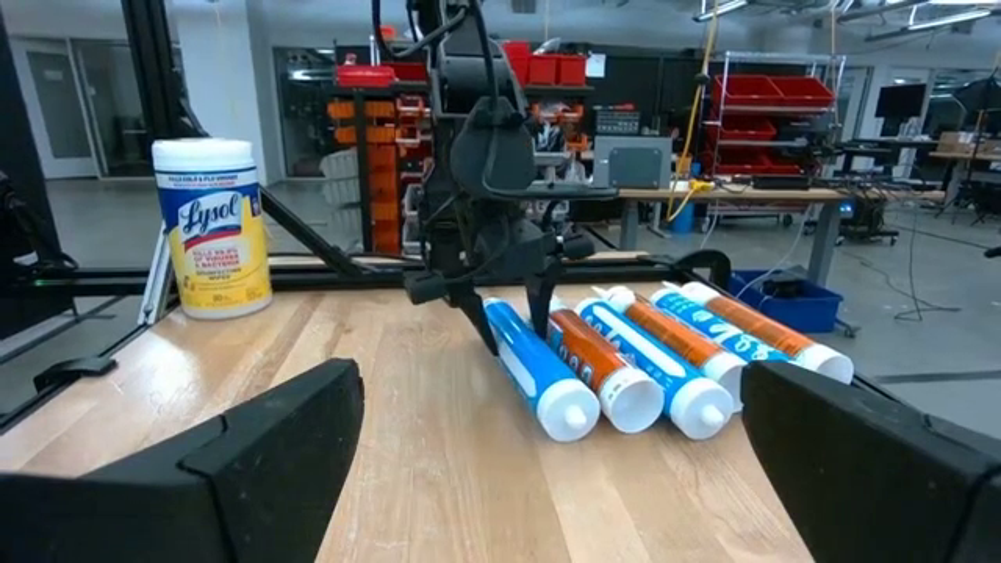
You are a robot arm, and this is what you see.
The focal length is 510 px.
Ignore everything else; how wide is the blue tube at pixel x=557, y=396 in m? Answer in JSON.
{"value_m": 0.04}
I'm trying to tell which is farther from the camera, the blue bin at pixel x=807, y=313 or the blue tube at pixel x=557, y=396. Answer in JSON.
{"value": "blue bin"}
